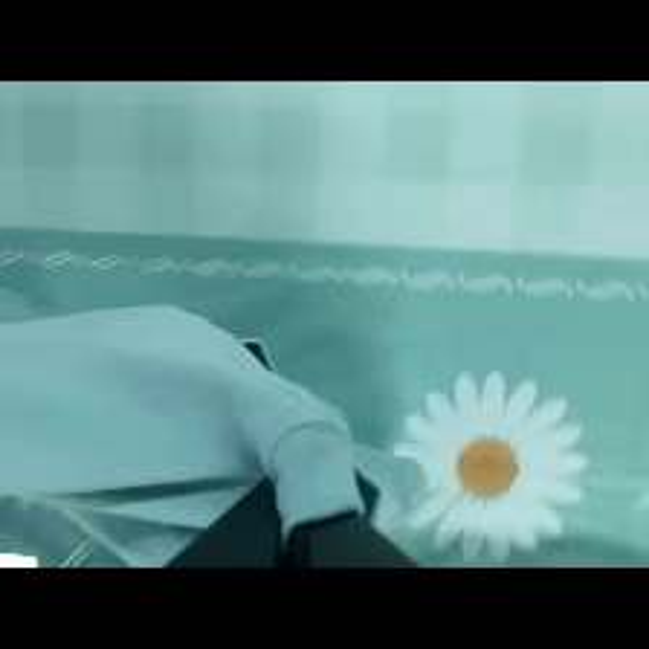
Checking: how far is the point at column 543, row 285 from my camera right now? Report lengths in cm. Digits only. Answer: 40.3
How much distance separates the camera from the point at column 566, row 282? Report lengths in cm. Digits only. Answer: 40.1
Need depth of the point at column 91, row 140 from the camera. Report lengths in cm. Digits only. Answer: 43.0
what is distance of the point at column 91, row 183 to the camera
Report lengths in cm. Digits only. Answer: 43.5
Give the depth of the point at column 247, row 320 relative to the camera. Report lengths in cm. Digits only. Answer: 43.2
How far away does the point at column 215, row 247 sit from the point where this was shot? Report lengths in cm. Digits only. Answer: 42.9
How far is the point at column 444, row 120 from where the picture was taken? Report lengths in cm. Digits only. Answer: 39.7
